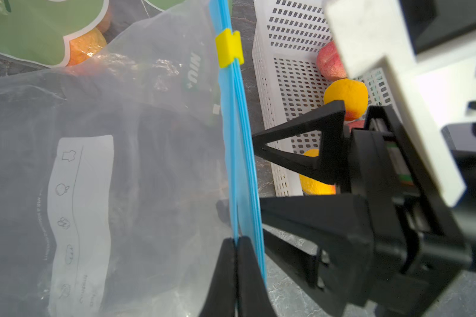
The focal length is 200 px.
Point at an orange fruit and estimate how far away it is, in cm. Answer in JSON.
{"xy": [89, 43], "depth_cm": 25.8}
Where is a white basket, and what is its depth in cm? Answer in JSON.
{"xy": [293, 31], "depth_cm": 38.0}
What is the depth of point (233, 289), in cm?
6.6
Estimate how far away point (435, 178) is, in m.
0.08
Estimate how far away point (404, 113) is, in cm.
7.8
